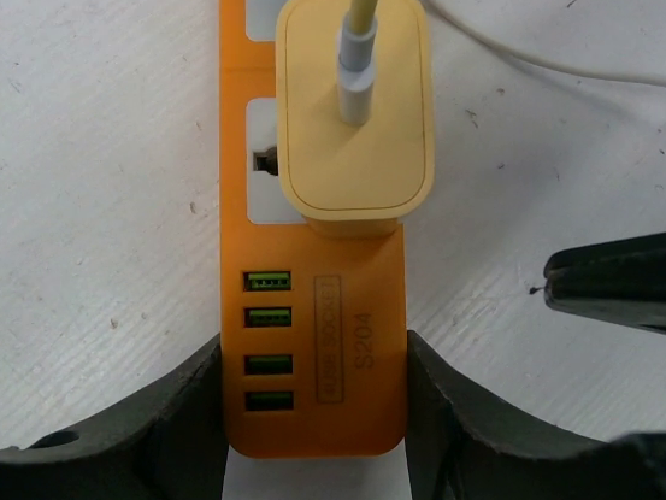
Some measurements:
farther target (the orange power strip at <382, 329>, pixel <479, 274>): pixel <479, 274>
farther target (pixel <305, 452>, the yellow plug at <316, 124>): pixel <305, 452>
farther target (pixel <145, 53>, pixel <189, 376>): pixel <145, 53>
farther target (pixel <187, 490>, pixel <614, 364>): pixel <614, 364>
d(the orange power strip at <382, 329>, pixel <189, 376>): 5.0 centimeters
